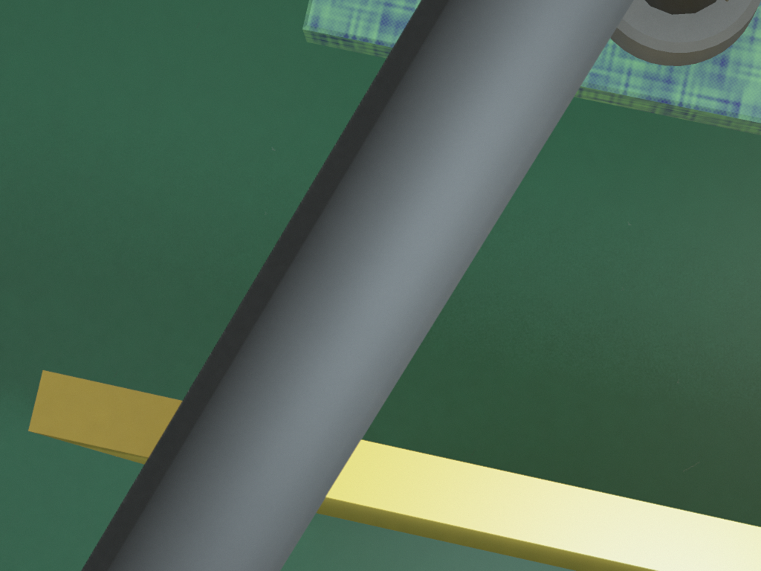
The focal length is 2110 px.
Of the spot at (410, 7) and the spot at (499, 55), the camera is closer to the spot at (499, 55).
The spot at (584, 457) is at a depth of 1.70 m.
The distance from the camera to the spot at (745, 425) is 1.70 m.
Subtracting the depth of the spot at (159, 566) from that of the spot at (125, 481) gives 1.14 m.
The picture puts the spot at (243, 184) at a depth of 1.74 m.
